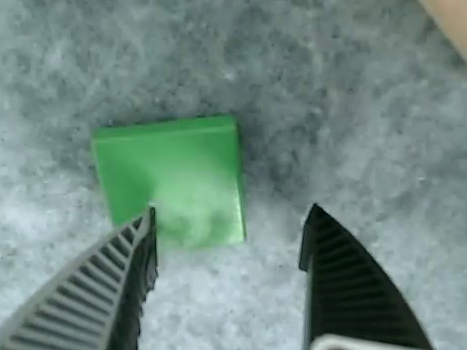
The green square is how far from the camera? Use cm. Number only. 11.8
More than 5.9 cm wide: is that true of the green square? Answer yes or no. no
